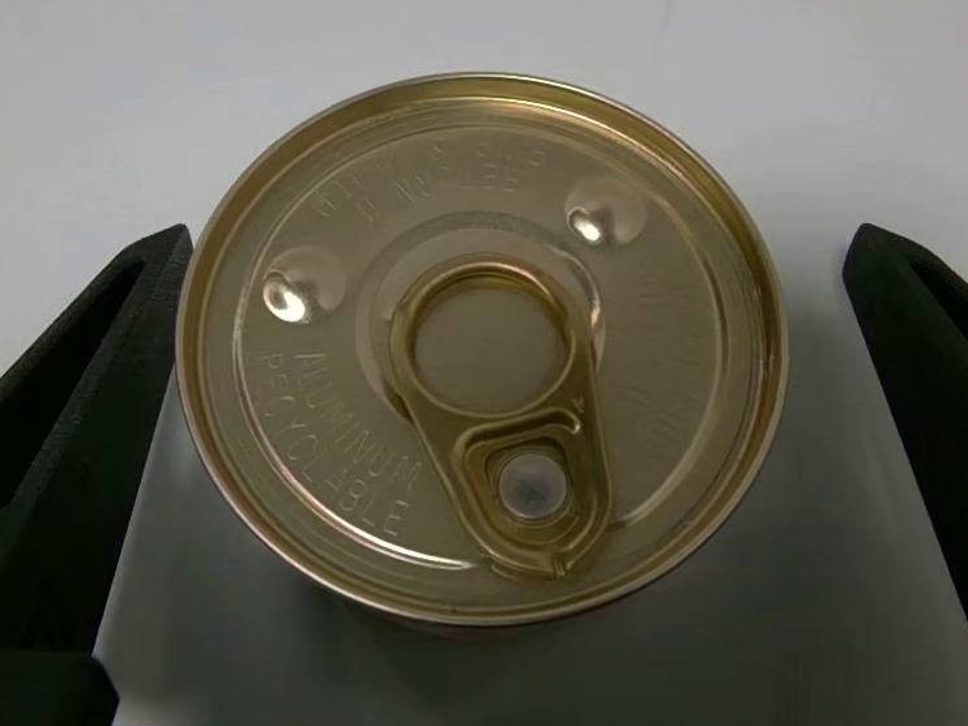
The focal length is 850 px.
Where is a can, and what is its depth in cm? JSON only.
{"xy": [481, 327], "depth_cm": 9.7}
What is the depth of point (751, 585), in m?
0.12
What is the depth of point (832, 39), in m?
0.17
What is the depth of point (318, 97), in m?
0.17
